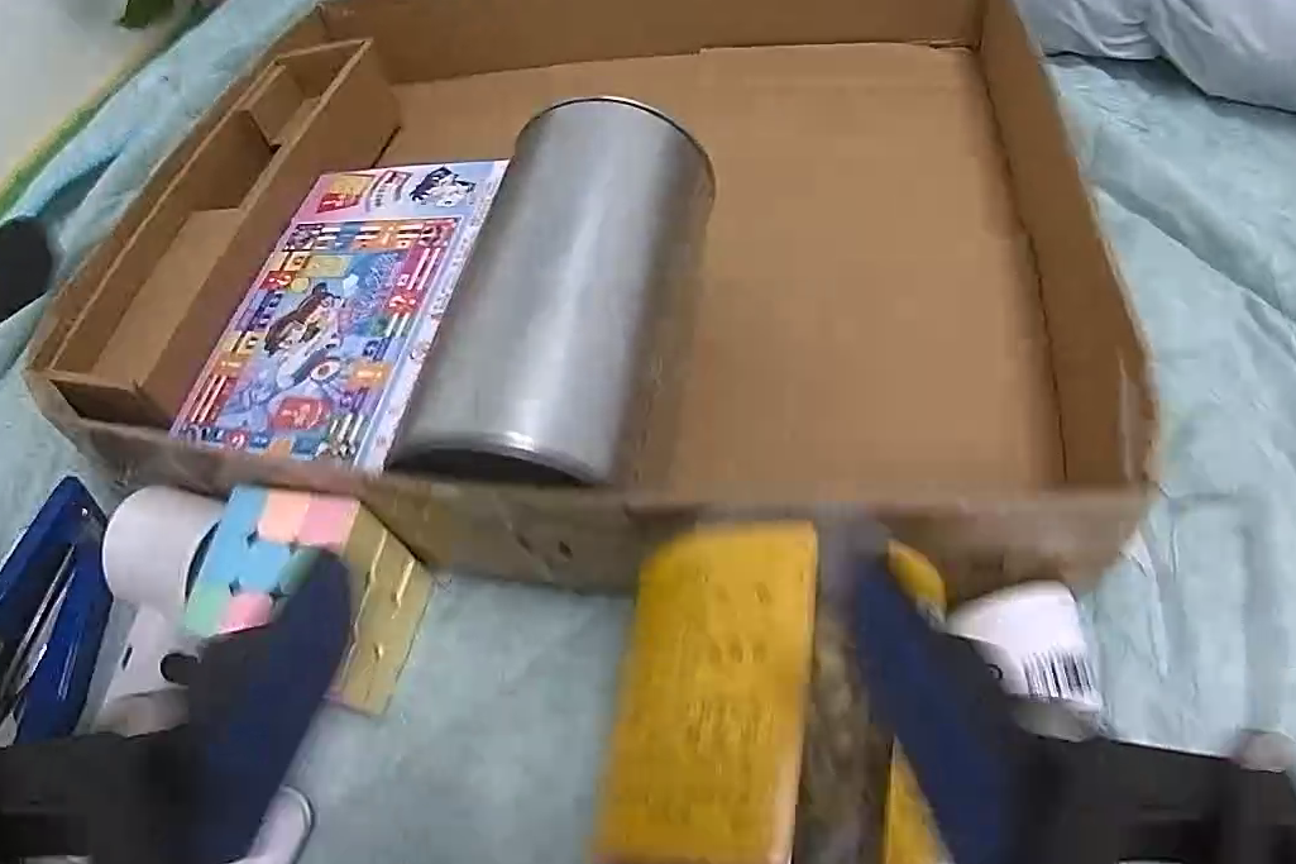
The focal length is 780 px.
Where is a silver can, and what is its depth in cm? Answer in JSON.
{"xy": [568, 310], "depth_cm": 22.6}
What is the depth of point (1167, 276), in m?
0.27
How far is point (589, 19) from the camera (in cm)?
45.9
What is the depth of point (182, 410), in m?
0.30
